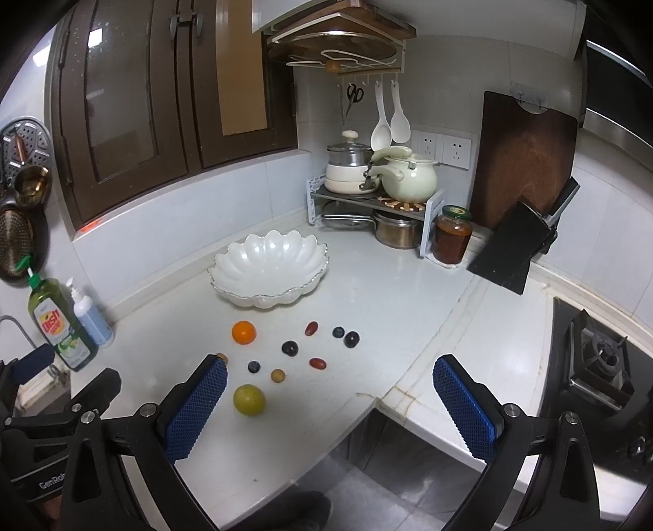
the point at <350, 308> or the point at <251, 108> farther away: The point at <251, 108>.
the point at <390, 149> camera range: 580 millimeters.
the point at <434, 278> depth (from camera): 592 millimeters.
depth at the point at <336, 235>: 789 millimeters.
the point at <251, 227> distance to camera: 739 millimeters.
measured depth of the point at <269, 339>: 455 millimeters.
